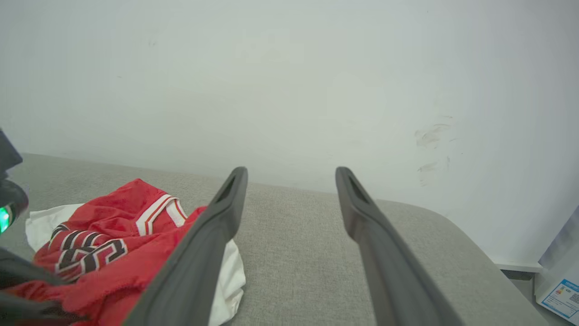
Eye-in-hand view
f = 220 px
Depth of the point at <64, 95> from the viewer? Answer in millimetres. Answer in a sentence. Along the camera's viewing axis, the point at <64, 95> is 597 mm out.
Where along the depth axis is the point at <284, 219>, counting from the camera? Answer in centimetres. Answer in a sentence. The depth of the point at <284, 219> is 34.5 cm.
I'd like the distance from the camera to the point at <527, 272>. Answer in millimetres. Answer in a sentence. The point at <527, 272> is at a depth of 744 mm.
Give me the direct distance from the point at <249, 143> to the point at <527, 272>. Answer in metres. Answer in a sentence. The segment joining the point at <249, 143> and the point at <527, 272> has a length of 1.101 m.
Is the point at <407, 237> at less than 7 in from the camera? No
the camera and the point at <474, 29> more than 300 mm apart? Yes
